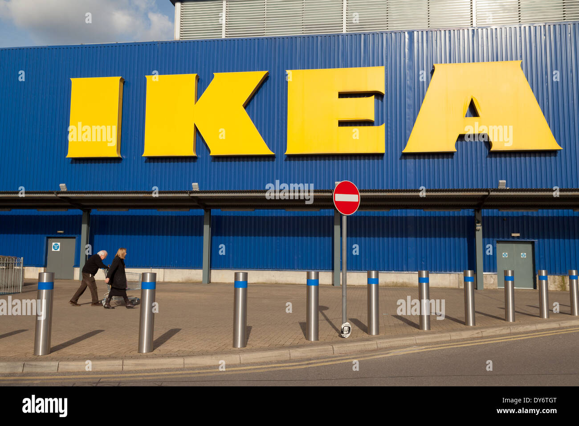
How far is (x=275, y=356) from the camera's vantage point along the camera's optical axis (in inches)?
256

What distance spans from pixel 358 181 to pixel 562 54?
39.6ft

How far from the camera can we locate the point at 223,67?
2362 cm

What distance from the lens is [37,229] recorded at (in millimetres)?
23750

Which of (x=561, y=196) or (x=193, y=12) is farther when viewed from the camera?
(x=193, y=12)

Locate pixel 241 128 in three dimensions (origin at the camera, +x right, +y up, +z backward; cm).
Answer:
(-256, 450, -2267)

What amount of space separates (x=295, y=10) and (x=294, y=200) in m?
13.1

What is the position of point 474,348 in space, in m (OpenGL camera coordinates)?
(3.17, -2.32, -7.32)

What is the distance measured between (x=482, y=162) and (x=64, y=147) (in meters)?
22.5

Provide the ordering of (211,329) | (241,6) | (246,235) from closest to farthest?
(211,329) < (246,235) < (241,6)

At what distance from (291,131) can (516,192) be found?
1095cm

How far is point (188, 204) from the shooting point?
22312mm

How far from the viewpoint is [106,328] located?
850cm

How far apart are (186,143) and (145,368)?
18.2 metres

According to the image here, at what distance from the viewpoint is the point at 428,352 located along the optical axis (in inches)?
276

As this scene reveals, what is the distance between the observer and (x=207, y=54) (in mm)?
23781

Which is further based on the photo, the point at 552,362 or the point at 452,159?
the point at 452,159

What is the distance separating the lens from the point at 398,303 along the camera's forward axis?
44.2 ft

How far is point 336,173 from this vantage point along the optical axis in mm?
22078

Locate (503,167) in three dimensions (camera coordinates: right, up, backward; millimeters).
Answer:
(10603, 2244, -21234)
